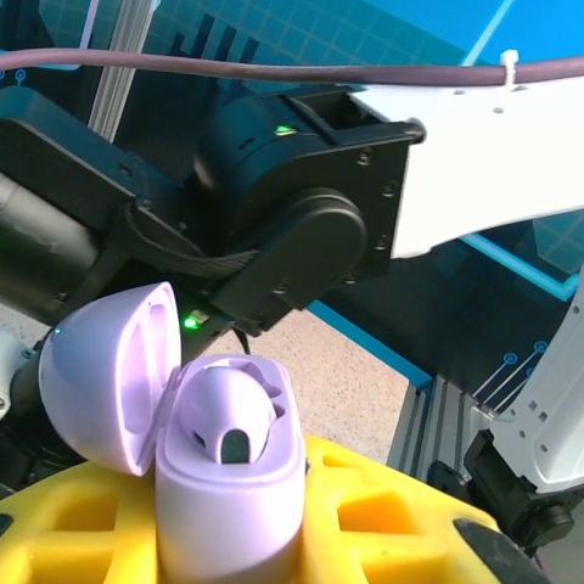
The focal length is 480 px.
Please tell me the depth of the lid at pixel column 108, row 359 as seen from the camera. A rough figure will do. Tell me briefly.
Measured from the camera, the lid at pixel column 108, row 359 is 6 centimeters away.

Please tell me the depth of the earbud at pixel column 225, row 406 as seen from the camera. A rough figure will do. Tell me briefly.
Measured from the camera, the earbud at pixel column 225, row 406 is 6 centimeters away.

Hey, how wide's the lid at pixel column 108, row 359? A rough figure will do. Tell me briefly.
The estimated width of the lid at pixel column 108, row 359 is 2 centimeters.

